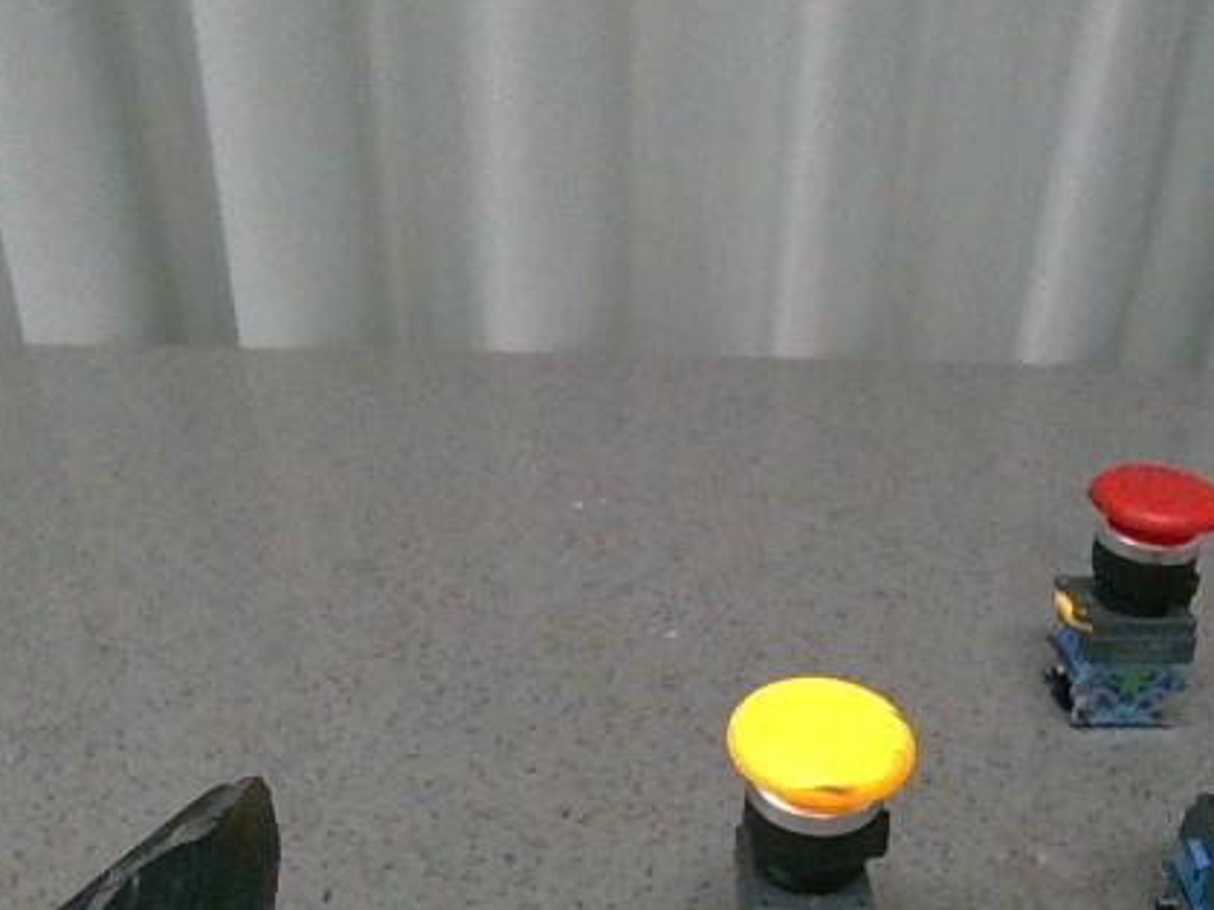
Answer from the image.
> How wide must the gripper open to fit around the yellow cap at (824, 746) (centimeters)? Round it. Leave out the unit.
4
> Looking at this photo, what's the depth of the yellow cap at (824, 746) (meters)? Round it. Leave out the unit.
0.24
